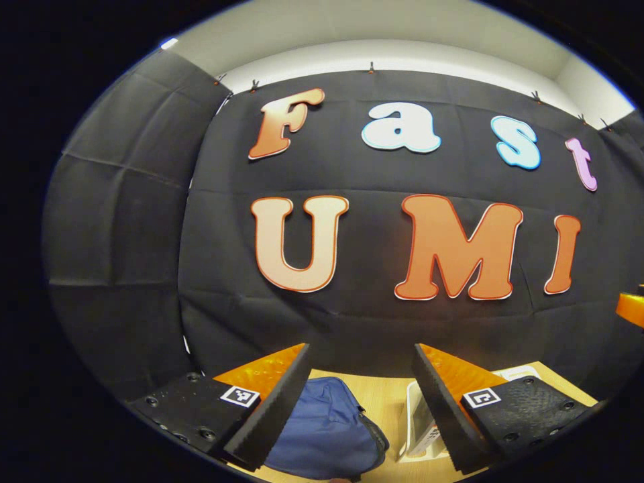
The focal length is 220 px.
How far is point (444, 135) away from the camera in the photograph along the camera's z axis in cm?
46.0

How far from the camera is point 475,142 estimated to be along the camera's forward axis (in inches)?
16.35

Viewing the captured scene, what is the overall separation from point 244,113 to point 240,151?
0.224m

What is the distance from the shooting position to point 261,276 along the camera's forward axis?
67.3cm

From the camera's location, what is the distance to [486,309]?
0.425 meters

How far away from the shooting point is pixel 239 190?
67.0cm

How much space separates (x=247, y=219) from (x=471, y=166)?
67.9cm

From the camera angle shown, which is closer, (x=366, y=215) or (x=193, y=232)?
(x=366, y=215)

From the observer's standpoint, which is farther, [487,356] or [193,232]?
[193,232]

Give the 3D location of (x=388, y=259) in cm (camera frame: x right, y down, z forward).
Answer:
(17.2, 5.3, 54.0)

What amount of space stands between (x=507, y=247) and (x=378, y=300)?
394mm

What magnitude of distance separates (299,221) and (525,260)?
25.27 inches

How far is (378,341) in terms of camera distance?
58.9 centimetres

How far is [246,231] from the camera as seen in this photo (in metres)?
0.668

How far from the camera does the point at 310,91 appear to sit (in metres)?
0.603

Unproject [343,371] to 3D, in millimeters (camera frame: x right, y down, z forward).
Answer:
(56, 537, 650)
